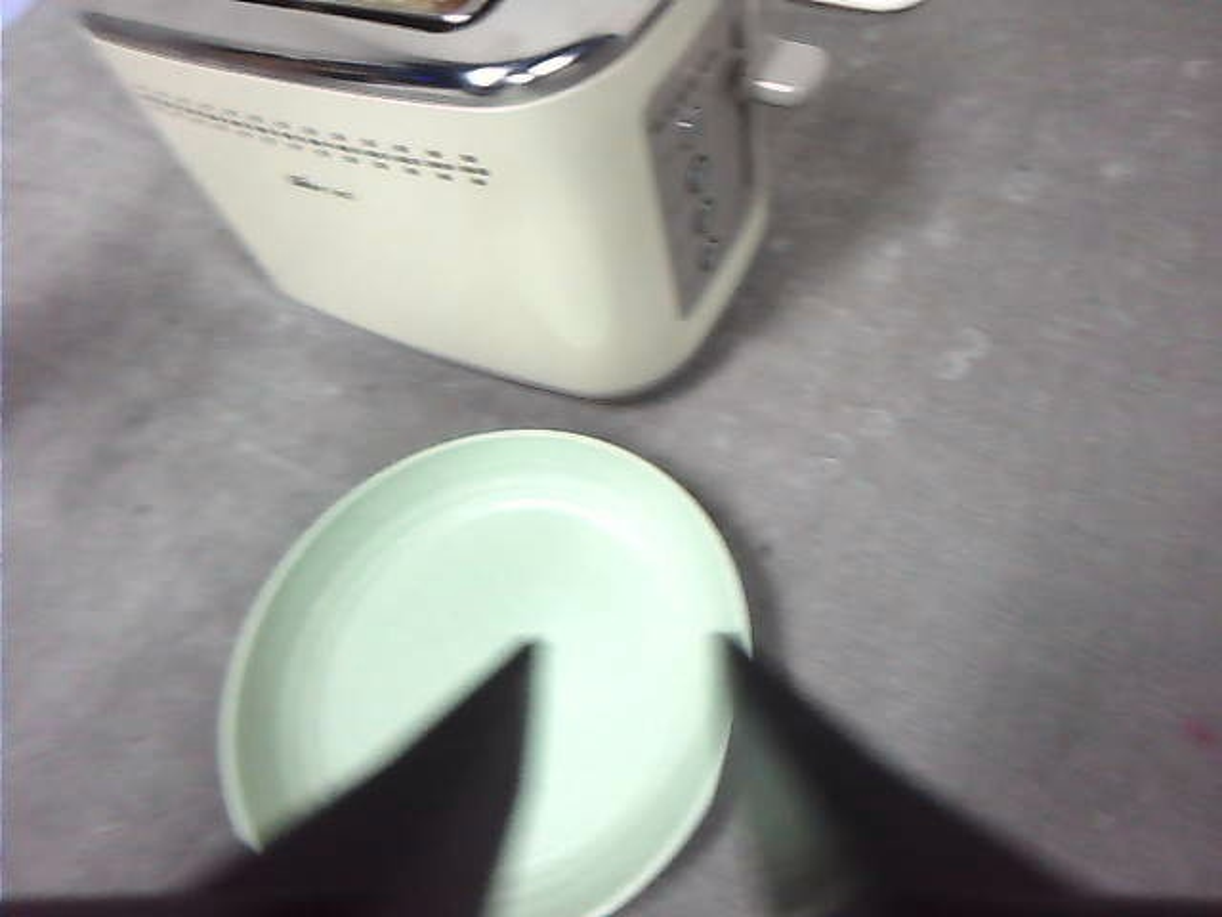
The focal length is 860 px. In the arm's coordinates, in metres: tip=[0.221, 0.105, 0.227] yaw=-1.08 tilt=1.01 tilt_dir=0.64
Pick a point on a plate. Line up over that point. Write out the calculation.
Plate: pixel (493, 543)
Where the gripper would land: (766, 900)
Error right in the image ≈ -0.104 m
Error up in the image ≈ 0.138 m
Image right, in the arm's axes = (cos(yaw), sin(yaw)) = (cos(-1.08), sin(-1.08)) = (0.471, -0.882)
Image up, in the arm's axes = (-sin(yaw), cos(yaw)) = (0.882, 0.471)
Move = error right · image right + error up · image up = -0.104 · (0.471, -0.882) + 0.138 · (0.882, 0.471) = (0.073, 0.157) m
Goal = tip + move = (0.221, 0.105) + (0.073, 0.157) = (0.294, 0.262) m
Length of the move = √(0.073² + 0.157²) = 0.173 m
Lined up already (within 0.02 m)? 0.173 ≥ 0.02, so no
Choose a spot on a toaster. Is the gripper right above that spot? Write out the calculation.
Toaster: pixel (516, 186)
Where the gripper would land: (766, 900)
Error right in the image ≈ -0.051 m
Error up in the image ≈ 0.189 m
Image right, in the arm's axes = (cos(yaw), sin(yaw)) = (cos(-1.08), sin(-1.08)) = (0.471, -0.882)
Image up, in the arm's axes = (-sin(yaw), cos(yaw)) = (0.882, 0.471)
Move = error right · image right + error up · image up = -0.051 · (0.471, -0.882) + 0.189 · (0.882, 0.471) = (0.143, 0.134) m
Goal = tip + move = (0.221, 0.105) + (0.143, 0.134) = (0.364, 0.239) m
Length of the move = √(0.143² + 0.134²) = 0.196 m
Lined up (within 0.02 m)? 0.196 ≥ 0.02, so no
